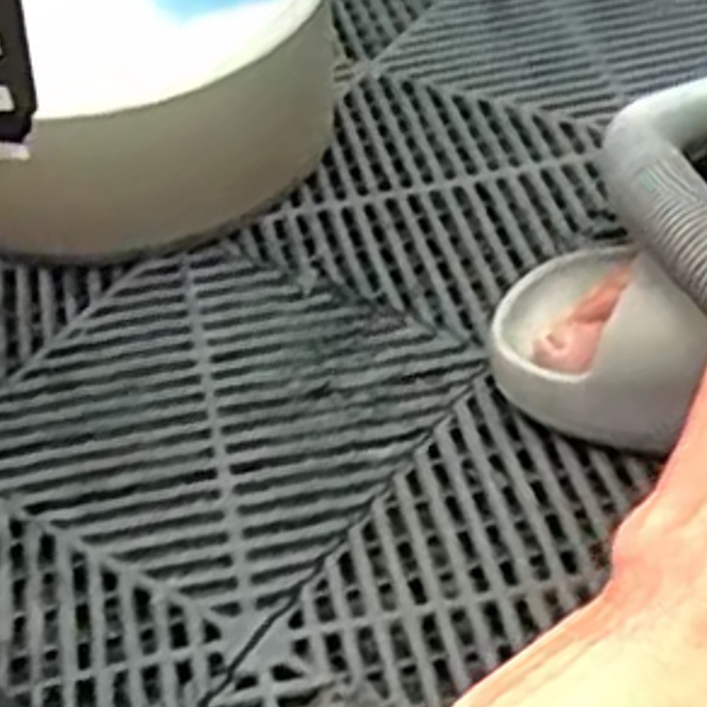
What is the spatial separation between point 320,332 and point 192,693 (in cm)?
21.4

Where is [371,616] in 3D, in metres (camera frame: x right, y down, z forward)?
(0.007, 0.106, 0.581)

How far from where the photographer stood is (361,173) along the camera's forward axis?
0.819 meters

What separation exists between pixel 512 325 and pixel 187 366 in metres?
0.163

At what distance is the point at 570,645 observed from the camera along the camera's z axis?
0.321 metres

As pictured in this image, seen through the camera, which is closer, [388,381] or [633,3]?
[388,381]

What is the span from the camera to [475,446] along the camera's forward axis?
652mm

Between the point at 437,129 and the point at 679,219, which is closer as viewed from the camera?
the point at 679,219

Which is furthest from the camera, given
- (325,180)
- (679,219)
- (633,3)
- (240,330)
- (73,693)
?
(633,3)

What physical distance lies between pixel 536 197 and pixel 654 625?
505 millimetres

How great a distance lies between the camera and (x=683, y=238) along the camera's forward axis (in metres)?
0.627

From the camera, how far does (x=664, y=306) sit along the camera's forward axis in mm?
626

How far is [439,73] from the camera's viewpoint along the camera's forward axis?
89.5cm

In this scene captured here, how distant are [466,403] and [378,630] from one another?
135 millimetres

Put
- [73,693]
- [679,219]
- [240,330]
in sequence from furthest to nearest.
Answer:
[240,330]
[679,219]
[73,693]

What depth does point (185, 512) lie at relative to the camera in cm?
62.6

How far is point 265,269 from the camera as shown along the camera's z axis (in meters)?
0.752

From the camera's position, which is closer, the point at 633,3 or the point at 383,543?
the point at 383,543

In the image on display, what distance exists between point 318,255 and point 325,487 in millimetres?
171

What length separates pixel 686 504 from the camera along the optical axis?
33.1 centimetres

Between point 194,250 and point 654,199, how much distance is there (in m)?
0.264

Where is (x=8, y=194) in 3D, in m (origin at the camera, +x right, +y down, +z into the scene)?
(-0.184, -0.084, 0.727)

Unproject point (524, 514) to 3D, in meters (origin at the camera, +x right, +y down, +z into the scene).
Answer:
(0.075, 0.070, 0.623)
